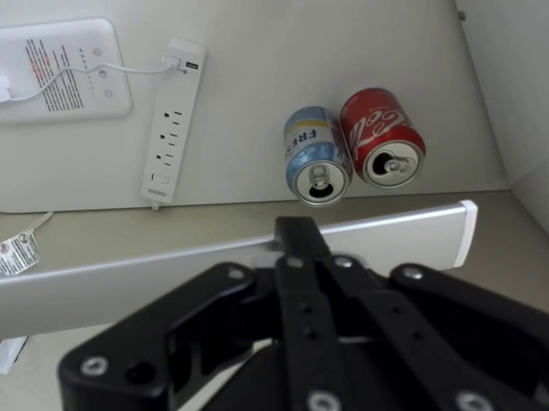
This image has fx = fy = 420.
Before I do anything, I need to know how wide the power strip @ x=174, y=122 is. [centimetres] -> 4
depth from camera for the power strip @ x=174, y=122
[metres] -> 0.49
